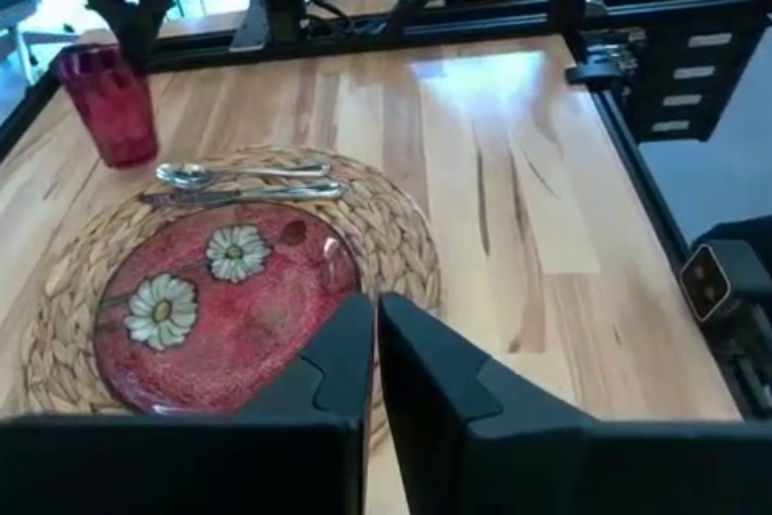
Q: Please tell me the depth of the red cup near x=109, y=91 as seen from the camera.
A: Its depth is about 21.9 inches.
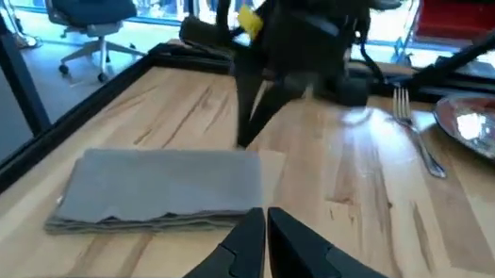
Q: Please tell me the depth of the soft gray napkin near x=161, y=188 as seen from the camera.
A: Its depth is about 14.7 inches.
